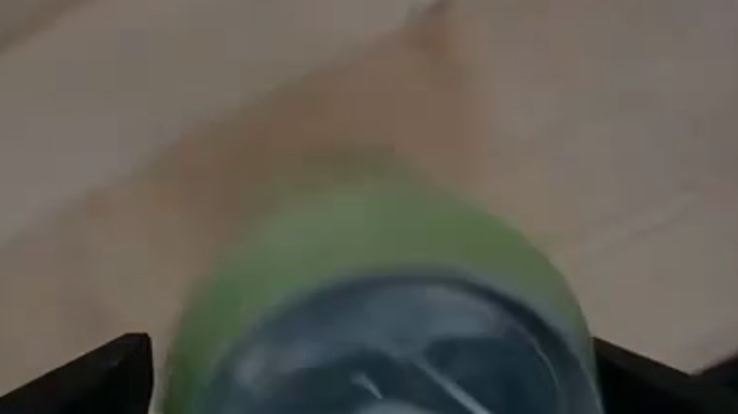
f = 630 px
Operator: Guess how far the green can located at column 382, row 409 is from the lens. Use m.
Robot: The green can located at column 382, row 409 is at a depth of 0.087 m.
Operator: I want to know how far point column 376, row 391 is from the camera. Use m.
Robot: Point column 376, row 391 has a depth from the camera of 0.087 m.
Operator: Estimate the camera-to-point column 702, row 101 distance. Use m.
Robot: The camera sees point column 702, row 101 at a depth of 0.211 m.
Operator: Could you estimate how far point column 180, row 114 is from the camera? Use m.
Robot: Point column 180, row 114 sits 0.185 m from the camera.
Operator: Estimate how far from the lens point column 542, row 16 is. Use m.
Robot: Point column 542, row 16 is at a depth of 0.197 m.
